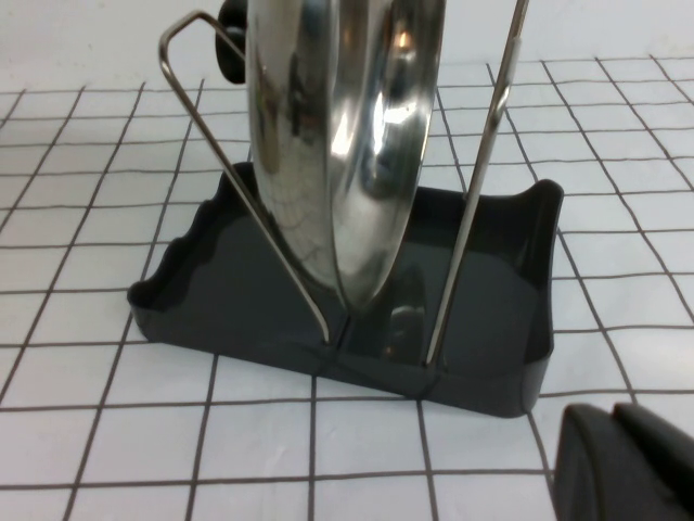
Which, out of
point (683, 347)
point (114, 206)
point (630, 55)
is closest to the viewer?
point (683, 347)

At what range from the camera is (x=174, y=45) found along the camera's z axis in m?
0.542

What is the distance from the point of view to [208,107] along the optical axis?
52.4 centimetres

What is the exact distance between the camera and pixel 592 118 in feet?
1.651

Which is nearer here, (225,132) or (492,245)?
(492,245)

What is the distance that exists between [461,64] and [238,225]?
27.1cm

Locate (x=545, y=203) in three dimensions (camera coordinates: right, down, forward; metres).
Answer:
(0.122, -0.043, 0.402)

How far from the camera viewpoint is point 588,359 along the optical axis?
12.99 inches

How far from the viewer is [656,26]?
55.4cm

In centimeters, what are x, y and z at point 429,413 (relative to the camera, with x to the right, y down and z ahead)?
(4.0, 6.4, 30.6)

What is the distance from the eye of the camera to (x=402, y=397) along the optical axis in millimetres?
311

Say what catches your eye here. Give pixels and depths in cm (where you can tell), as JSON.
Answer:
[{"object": "lid", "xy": [348, 141]}, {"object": "tray", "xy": [477, 326], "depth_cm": 34.5}]

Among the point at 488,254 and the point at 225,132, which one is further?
the point at 225,132

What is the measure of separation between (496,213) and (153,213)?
0.215 metres

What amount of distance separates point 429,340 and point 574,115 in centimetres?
26.7

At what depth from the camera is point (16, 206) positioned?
16.84 inches

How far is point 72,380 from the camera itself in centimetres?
32.0

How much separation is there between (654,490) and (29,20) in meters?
0.567
